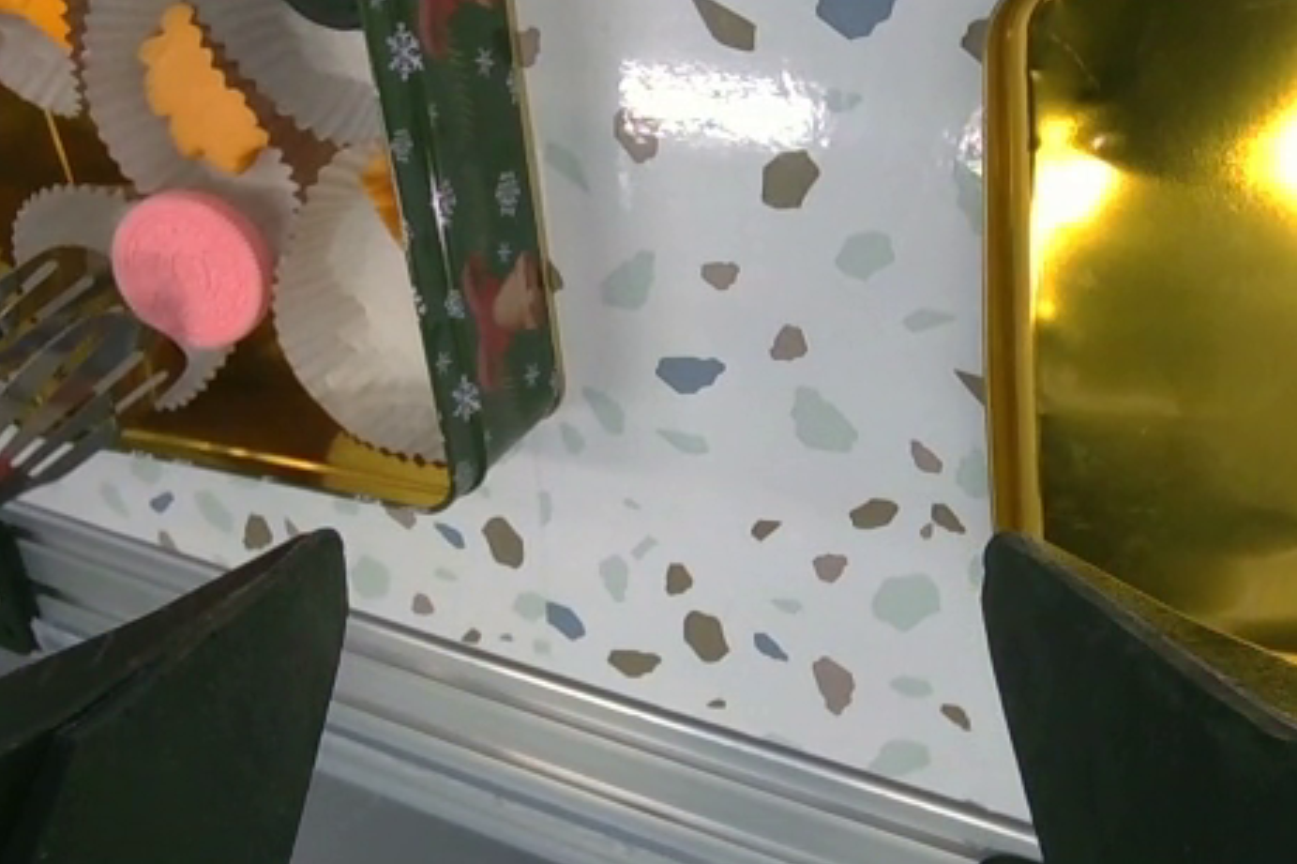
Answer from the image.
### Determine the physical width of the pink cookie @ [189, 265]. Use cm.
Close to 4.5 centimetres.

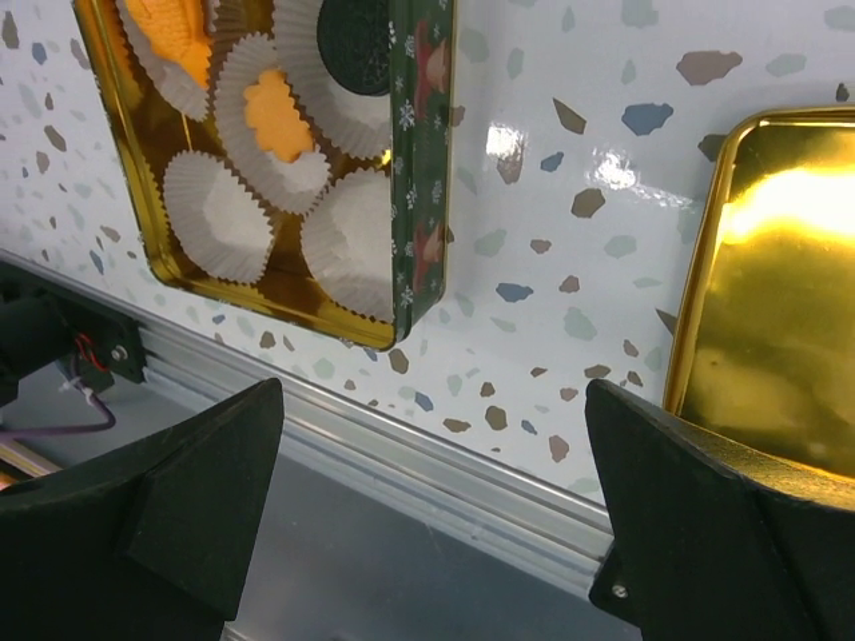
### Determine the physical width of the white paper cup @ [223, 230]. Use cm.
Close to 7.8 centimetres.

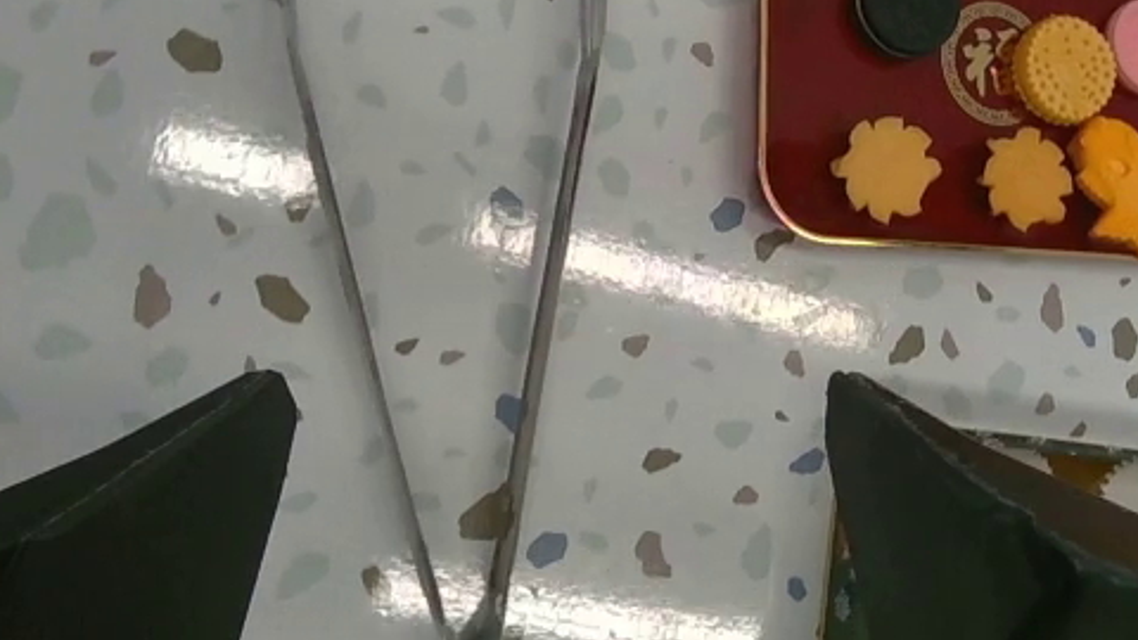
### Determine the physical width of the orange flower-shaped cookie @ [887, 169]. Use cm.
Close to 3.6 centimetres.

